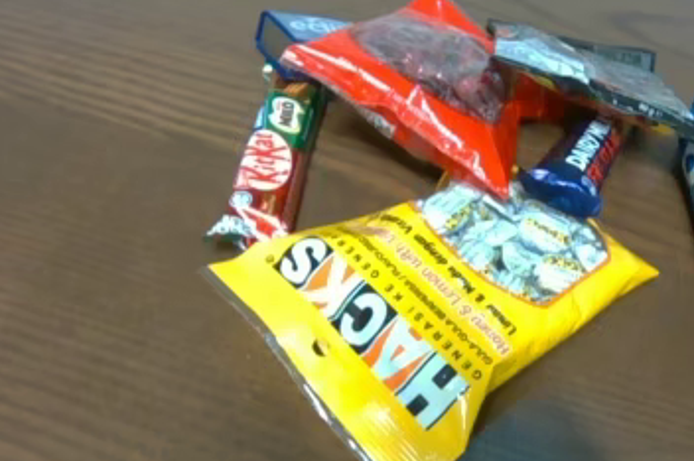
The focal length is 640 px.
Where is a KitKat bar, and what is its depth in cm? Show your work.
Location: (267, 196)
Edges: (242, 153), (304, 179)
Size in pixels = √((304 - 242)² + (179 - 153)²) = 67 px
Actual size ≈ 2.9 cm
Depth = focal length · actual size / size in pixels = 640 · 2.9 / 67 = 27.7 cm
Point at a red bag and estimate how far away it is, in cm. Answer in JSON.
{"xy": [407, 64], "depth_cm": 28.9}
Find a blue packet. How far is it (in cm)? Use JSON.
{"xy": [284, 28], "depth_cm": 31.6}
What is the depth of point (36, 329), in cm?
24.0
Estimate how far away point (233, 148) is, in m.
0.320
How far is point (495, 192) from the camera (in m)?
0.276
